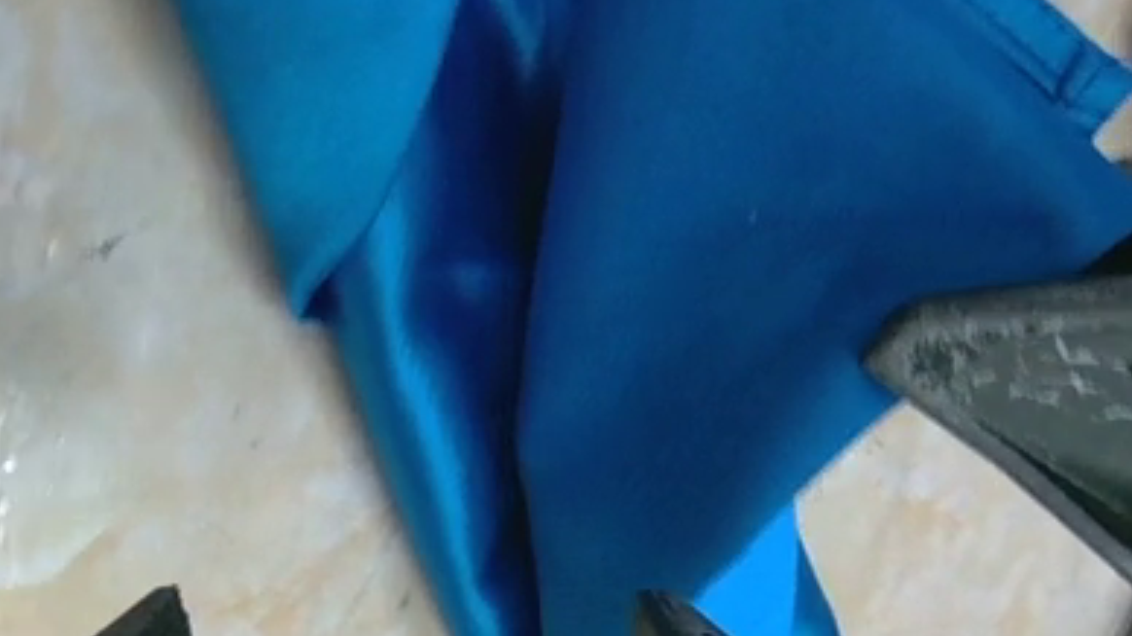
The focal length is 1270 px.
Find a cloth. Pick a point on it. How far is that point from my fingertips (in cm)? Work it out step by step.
Where the fingertips would meet: pixel (411, 625), depth ≈ 14.9 cm
Cloth: pixel (652, 97), depth ≈ 17.6 cm
Forward = object depth - fingertip depth = 17.6 - 14.9 = 2.7 cm
Right of the fingertips ≈ 3.4 cm
Down from the fingertips ≈ -7.0 cm
Total distance = sqrt(forward^2 + right^2 + down^2) = sqrt(2.7^2 + 3.4^2 + (-7.0)^2) = 8.2 cm
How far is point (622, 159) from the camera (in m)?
0.182
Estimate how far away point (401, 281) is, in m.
0.181
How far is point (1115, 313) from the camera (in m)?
0.168
